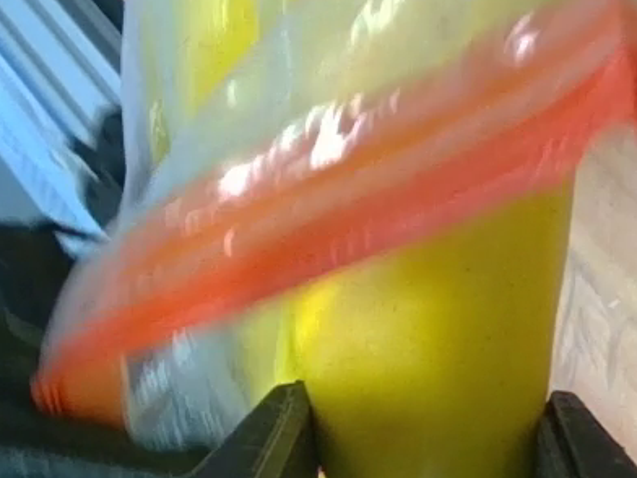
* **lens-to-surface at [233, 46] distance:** 138 millimeters
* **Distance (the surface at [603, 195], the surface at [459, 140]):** 255 millimeters
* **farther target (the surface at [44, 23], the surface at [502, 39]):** The surface at [44, 23]
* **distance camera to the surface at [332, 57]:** 119 millimeters
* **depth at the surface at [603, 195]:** 349 millimeters
